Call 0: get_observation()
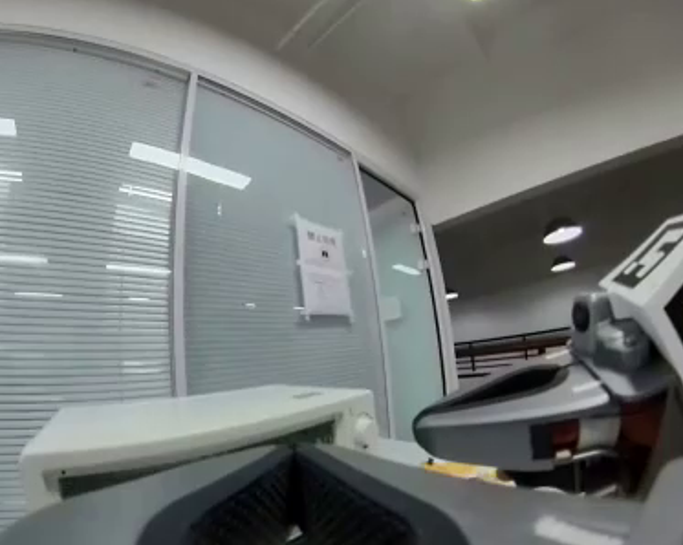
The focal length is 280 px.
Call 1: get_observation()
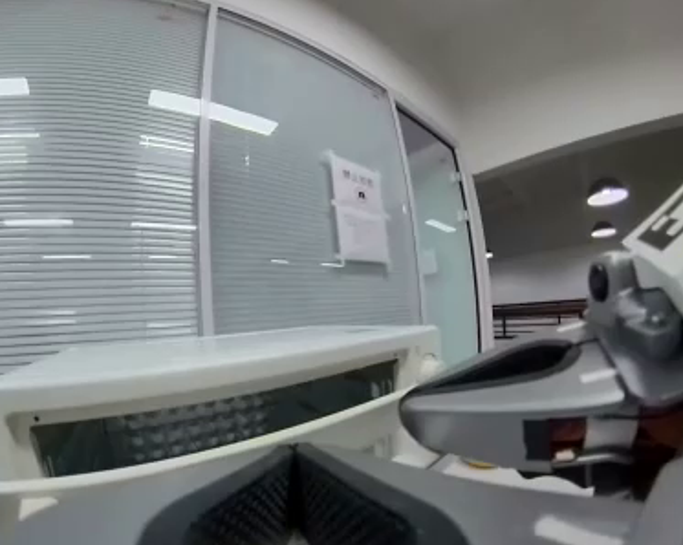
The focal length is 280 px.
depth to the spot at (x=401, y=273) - 1343 mm.
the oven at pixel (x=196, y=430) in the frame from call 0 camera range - 194 mm.
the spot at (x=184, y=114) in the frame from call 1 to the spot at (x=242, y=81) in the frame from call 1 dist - 309 mm.
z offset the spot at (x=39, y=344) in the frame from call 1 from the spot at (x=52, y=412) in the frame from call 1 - 295 mm.
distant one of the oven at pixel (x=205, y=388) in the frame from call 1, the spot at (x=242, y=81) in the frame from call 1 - The spot at (x=242, y=81) in the frame from call 1.
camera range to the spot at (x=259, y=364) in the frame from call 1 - 168 mm.
